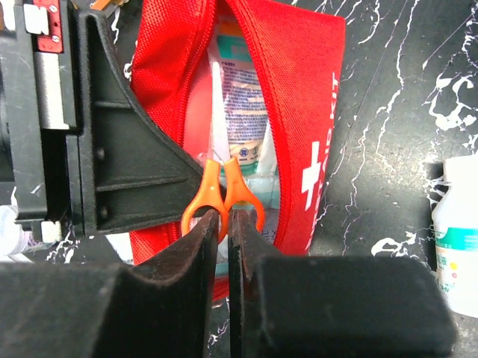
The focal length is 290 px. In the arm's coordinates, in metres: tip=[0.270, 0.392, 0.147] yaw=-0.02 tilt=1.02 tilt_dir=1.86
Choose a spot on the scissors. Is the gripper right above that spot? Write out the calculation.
Scissors: at (208, 197)
Where the gripper would land: (223, 214)
Gap right in the image ≈ -0.005 m
Gap up in the image ≈ 0.009 m
Image right, in the arm's axes = (cos(yaw), sin(yaw)) = (cos(-0.02), sin(-0.02)) = (1.000, -0.020)
Image up, in the arm's axes = (-sin(yaw), cos(yaw)) = (0.020, 1.000)
Move = gap right × image right + gap up × image up = -0.005 × (1.000, -0.020) + 0.009 × (0.020, 1.000) = (-0.005, 0.009) m
Target = tip + move = (0.270, 0.392) + (-0.005, 0.009) = (0.265, 0.401) m
Distance to move = √((-0.005)² + 0.009²) = 0.010 m
Lined up (within 0.02 m)? 0.010 < 0.02, so yes
